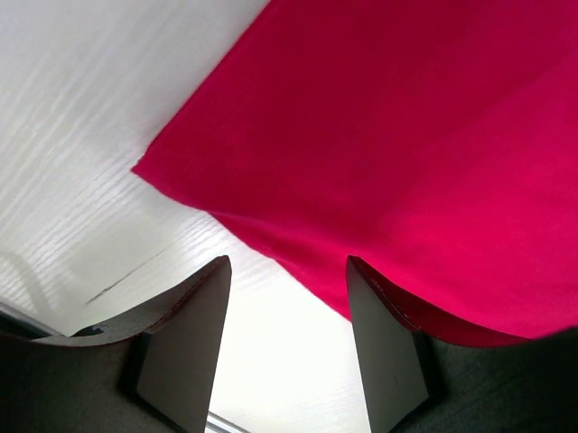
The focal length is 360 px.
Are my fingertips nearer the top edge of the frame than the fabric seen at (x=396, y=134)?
no
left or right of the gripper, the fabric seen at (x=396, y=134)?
right
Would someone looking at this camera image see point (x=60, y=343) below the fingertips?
yes
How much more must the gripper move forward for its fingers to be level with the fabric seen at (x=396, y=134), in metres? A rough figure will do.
0.03
